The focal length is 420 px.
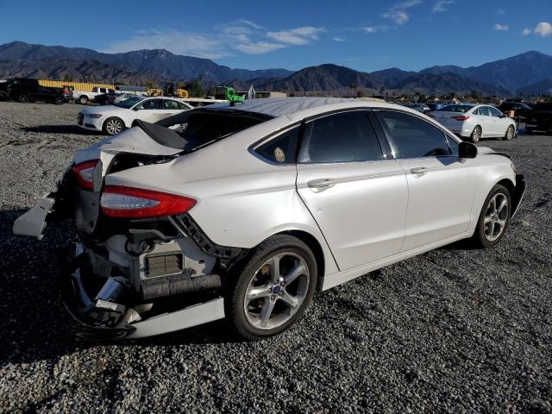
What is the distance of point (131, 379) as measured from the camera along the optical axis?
239 centimetres

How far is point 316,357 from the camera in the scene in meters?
2.66

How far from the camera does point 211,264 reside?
2473mm

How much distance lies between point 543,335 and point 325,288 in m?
1.59

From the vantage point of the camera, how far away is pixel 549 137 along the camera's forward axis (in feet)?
69.8

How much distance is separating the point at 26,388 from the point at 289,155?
205cm

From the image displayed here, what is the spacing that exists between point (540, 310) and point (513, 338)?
2.17 ft

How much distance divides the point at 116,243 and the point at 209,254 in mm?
547

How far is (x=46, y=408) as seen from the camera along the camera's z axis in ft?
7.01

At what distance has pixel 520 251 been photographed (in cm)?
473

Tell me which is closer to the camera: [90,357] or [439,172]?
[90,357]

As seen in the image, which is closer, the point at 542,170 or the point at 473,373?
the point at 473,373

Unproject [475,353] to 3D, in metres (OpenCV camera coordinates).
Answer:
(1.32, 0.96, 2.78)

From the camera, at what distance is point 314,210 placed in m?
2.82

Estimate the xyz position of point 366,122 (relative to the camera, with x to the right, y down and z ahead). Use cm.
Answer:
(73, -68, 342)

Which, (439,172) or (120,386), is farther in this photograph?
(439,172)

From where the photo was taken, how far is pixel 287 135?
2922 mm

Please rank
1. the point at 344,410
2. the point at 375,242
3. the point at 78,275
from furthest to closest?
the point at 375,242 → the point at 78,275 → the point at 344,410

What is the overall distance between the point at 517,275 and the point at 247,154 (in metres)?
3.04

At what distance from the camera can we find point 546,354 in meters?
2.79

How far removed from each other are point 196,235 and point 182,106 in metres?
13.8

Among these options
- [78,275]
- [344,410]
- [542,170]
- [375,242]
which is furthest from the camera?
[542,170]

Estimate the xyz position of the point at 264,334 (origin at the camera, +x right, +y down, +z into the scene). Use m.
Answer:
(-0.08, 0.84, 2.78)
